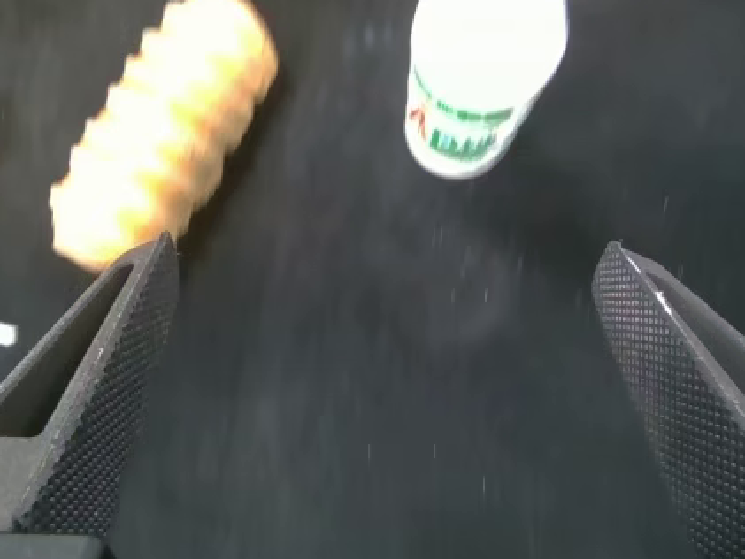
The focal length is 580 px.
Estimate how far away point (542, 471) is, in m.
0.261
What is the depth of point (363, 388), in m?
0.273
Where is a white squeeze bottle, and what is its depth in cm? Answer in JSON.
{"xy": [491, 18], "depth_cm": 17.2}
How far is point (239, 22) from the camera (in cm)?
26.5
